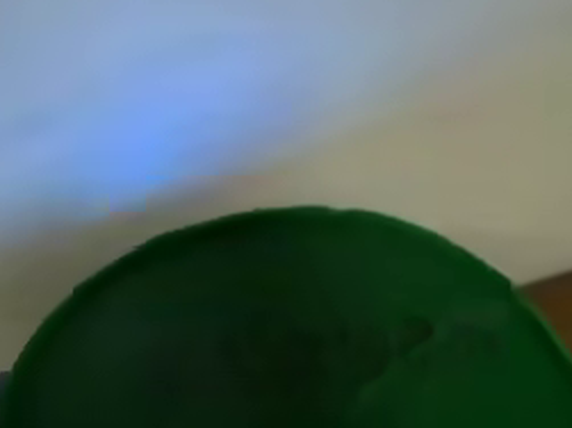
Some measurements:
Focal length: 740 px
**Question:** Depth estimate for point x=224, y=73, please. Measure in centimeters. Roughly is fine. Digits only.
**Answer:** 21

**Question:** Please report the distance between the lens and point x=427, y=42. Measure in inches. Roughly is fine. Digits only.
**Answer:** 8

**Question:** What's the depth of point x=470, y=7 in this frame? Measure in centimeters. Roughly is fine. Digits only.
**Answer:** 19

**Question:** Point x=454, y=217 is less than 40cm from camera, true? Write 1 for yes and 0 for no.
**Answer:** 1

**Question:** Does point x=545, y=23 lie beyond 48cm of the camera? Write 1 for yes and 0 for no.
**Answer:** 0

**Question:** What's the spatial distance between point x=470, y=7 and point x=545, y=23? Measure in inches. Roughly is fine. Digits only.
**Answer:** 1

